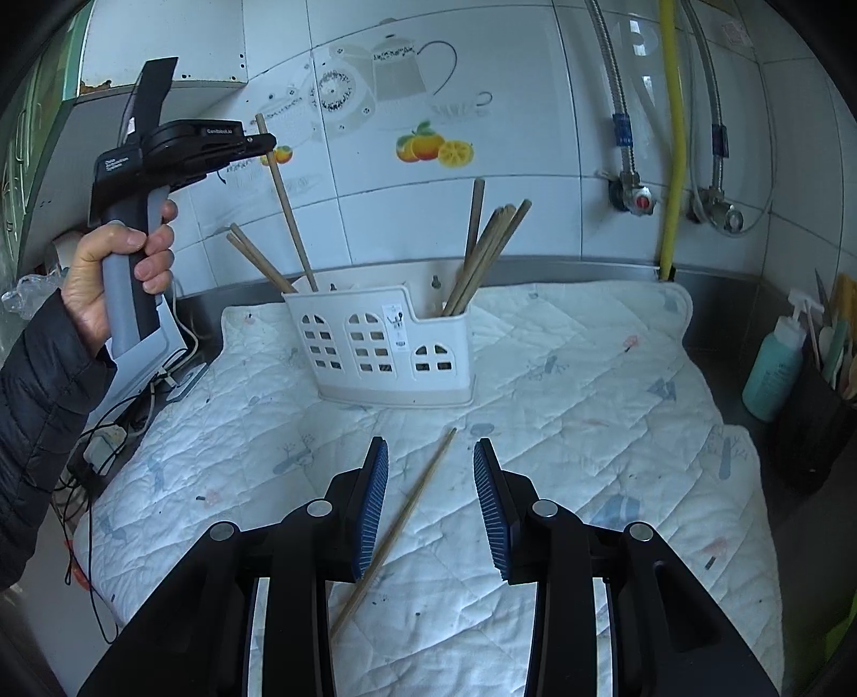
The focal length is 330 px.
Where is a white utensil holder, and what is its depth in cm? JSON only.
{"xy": [379, 345], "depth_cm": 32.8}
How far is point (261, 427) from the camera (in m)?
0.37
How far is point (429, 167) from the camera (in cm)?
37.2
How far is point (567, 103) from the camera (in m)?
0.28
